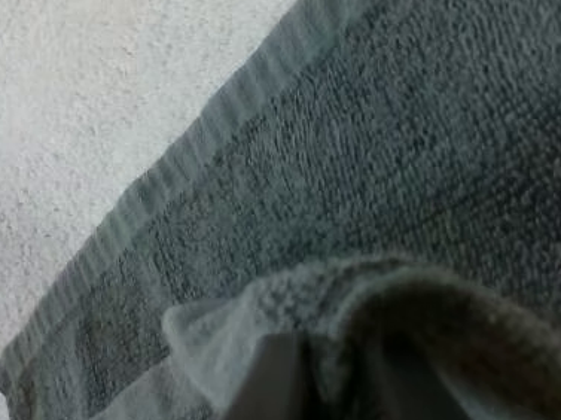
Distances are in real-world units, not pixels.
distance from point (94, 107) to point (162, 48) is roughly 2 in
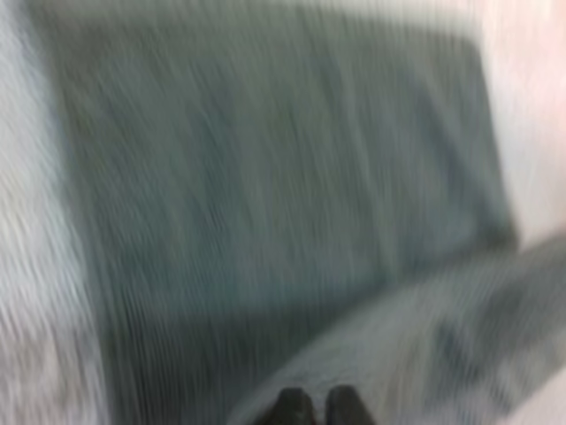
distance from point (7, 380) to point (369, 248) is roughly 4 in
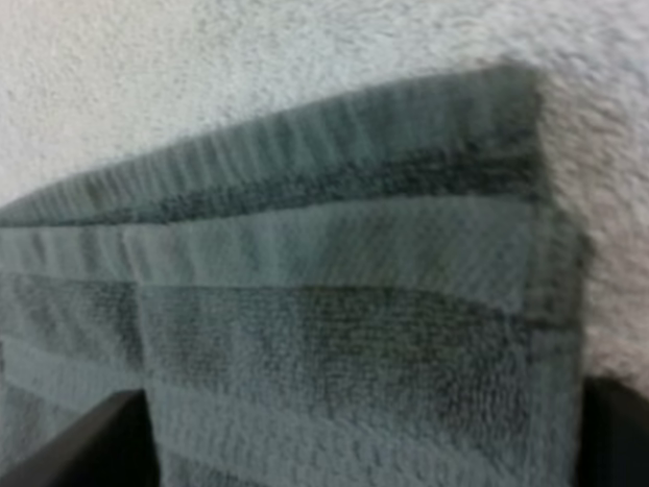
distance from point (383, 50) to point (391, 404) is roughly 3 in
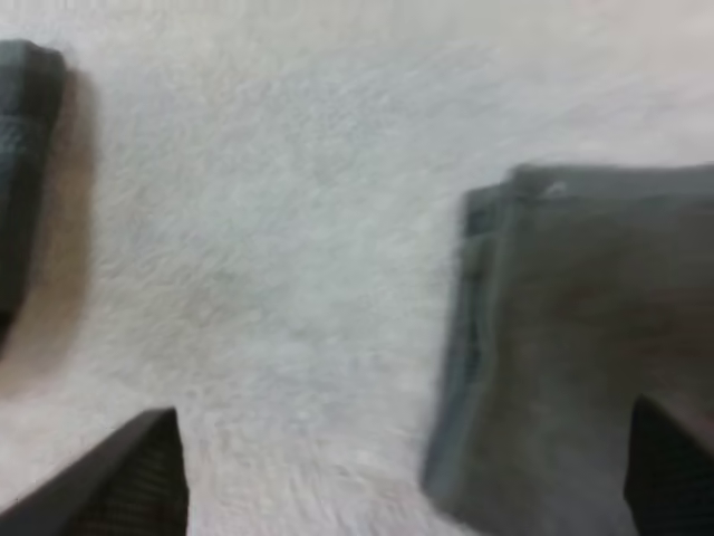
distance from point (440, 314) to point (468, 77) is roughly 4 in
